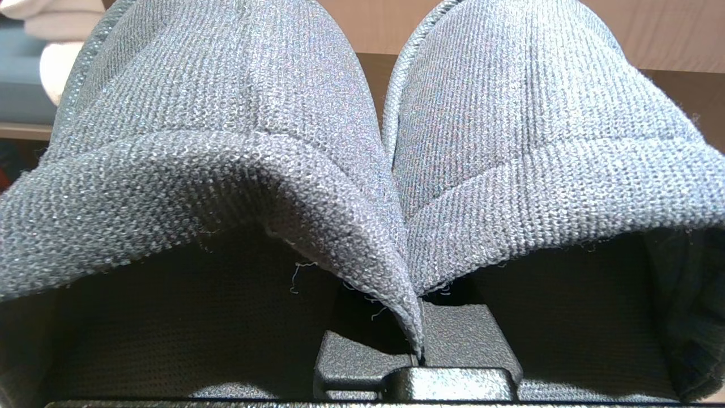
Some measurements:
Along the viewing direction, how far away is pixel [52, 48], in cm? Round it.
66cm.

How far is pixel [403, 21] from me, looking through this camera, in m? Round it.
0.51m.

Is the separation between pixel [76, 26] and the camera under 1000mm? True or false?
True.

